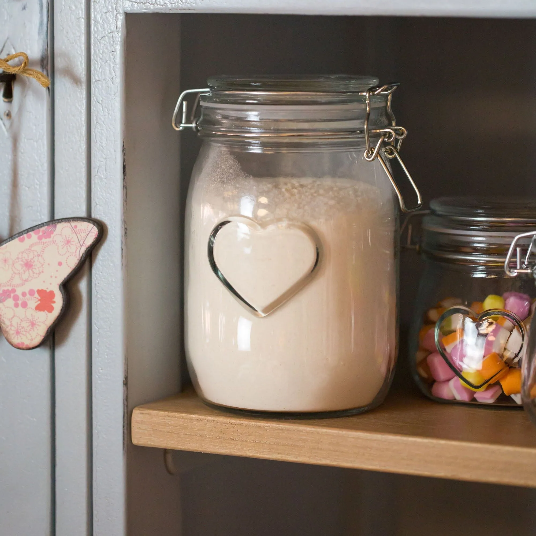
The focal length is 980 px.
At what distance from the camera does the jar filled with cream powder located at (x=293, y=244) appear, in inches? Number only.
19.1

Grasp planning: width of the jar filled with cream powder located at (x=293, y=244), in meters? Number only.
0.106

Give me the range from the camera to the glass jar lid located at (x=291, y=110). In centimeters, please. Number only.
49.9

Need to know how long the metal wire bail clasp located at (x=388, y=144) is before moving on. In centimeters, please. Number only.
6.6

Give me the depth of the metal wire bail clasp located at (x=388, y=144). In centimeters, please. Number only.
52.7

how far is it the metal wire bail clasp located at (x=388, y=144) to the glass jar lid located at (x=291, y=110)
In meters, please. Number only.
0.061

